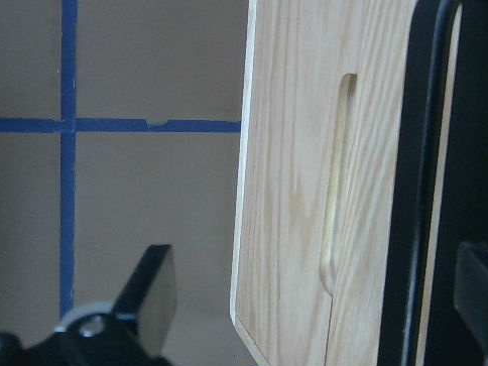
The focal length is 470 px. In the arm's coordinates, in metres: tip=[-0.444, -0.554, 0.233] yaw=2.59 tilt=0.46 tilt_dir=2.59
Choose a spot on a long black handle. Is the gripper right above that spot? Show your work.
Long black handle: at (419, 205)
Spot straight below the gripper: (166, 139)
Offset right in the picture ≈ 0.027 m
Offset up in the picture ≈ 0.020 m (as if seen from straight overhead; perspective puts the point's pixel below the landing spot)
Picture right, in the arm's axes = (cos(yaw), sin(yaw)) = (cos(2.59), sin(2.59)) = (-0.852, 0.524)
Picture up, in the arm's axes = (-sin(yaw), cos(yaw)) = (-0.524, -0.852)
Move = offset right × picture right + offset up × picture up = 0.027 × (-0.852, 0.524) + 0.020 × (-0.524, -0.852) = (-0.033, -0.003) m
Target = tip + move = (-0.444, -0.554) + (-0.033, -0.003) = (-0.477, -0.557) m
Length of the move = √((-0.033)² + (-0.003)²) = 0.033 m
Lined up (within 0.02 m)? 0.033 ≥ 0.02, so no
